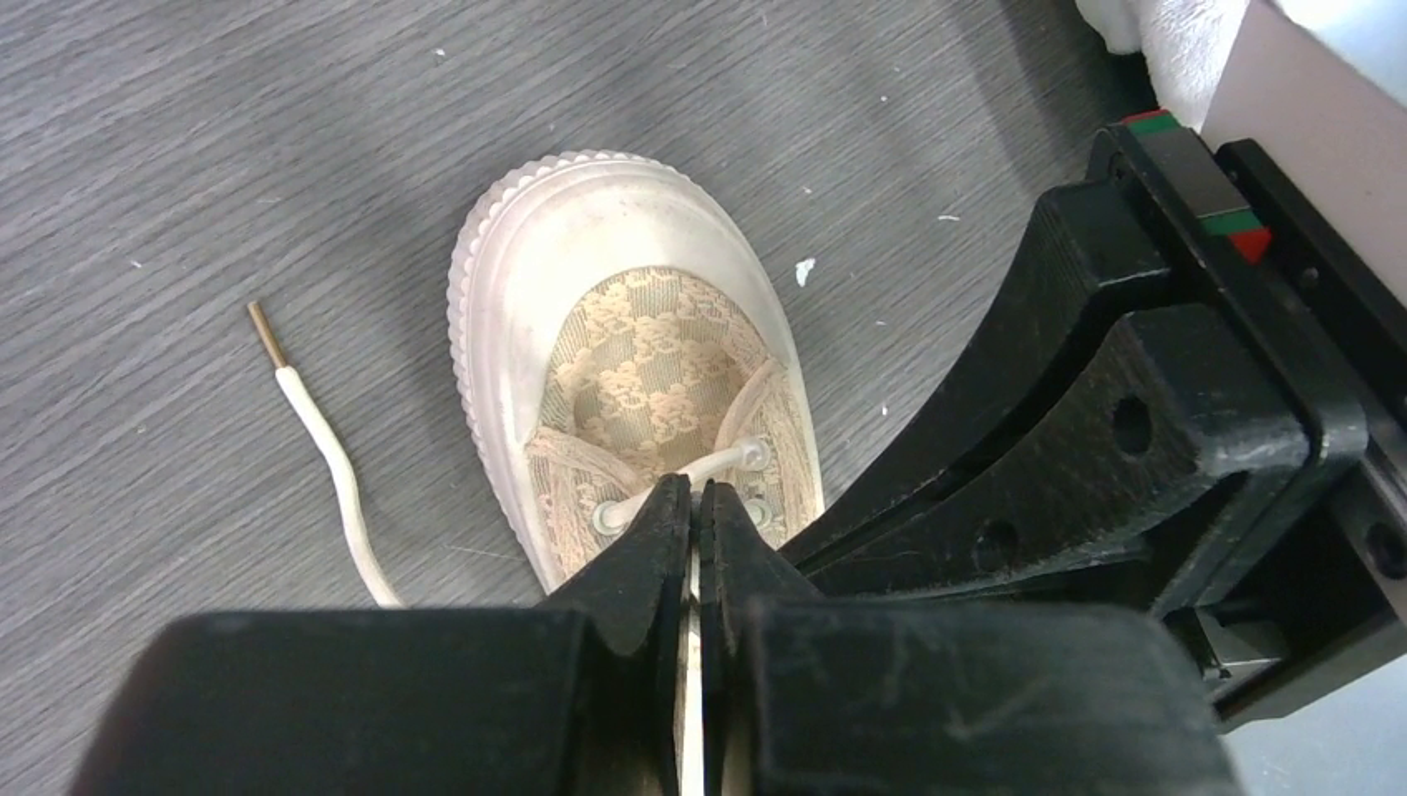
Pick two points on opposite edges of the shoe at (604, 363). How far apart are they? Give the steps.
Actual size ≈ 9.0 cm
Opposite edges: (461, 394), (787, 324)
Size in pixels = √((787 − 461)² + (394 − 324)²) = 333 px
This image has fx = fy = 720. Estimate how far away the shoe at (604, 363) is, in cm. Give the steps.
Distance = focal length × actual size / size in pixels = 720 × 9.0 / 333 = 19.5 cm
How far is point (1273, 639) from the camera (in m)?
0.11
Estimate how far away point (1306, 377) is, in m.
0.08
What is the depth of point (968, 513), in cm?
12.1
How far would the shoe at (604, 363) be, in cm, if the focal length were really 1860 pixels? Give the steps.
Distance = focal length × actual size / size in pixels = 1860 × 9.0 / 333 = 50.3 cm
